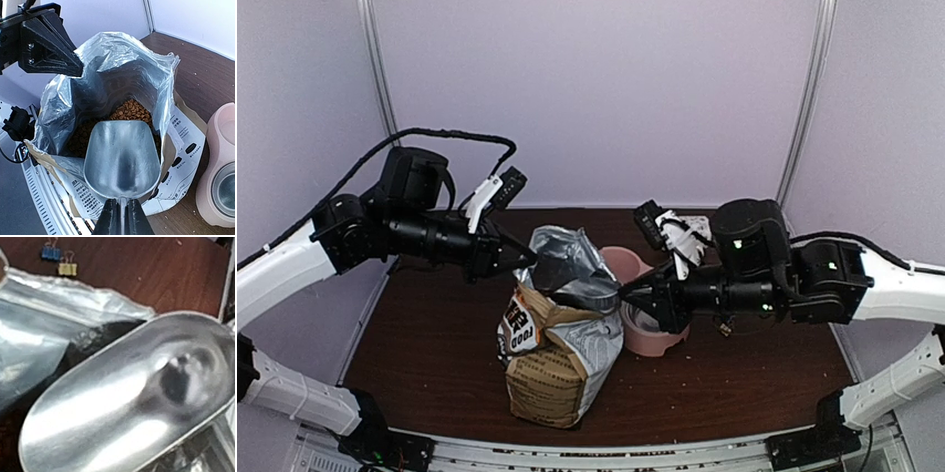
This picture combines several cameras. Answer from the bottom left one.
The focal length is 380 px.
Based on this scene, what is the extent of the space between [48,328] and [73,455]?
0.193 ft

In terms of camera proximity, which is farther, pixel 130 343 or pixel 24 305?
pixel 130 343

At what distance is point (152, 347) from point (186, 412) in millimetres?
35

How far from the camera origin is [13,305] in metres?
0.141

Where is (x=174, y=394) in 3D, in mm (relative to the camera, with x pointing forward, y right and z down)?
(182, 27, 19)

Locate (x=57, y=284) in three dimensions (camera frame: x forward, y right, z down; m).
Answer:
(0.142, -0.023, -0.027)

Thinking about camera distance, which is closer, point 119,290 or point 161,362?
point 161,362

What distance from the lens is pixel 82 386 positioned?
176 millimetres

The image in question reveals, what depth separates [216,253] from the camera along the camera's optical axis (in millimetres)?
709

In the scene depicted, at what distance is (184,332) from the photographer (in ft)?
0.612

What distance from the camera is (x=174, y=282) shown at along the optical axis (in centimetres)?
61.4

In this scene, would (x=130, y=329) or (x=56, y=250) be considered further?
(x=56, y=250)

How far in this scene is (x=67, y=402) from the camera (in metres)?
0.173

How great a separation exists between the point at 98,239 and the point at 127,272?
0.076 m

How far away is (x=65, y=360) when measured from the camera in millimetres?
180

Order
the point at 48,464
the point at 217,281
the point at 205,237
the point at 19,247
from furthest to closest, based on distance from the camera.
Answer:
the point at 205,237 → the point at 217,281 → the point at 19,247 → the point at 48,464

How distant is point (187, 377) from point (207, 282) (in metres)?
0.500

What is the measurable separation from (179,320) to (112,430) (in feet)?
0.203

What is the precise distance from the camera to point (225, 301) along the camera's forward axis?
640 millimetres

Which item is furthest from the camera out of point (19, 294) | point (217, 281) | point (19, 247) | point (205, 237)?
point (205, 237)

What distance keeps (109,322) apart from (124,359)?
2.0 cm

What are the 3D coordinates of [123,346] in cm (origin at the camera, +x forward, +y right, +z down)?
(17.9, 0.3, -0.4)

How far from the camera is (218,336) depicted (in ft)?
0.597
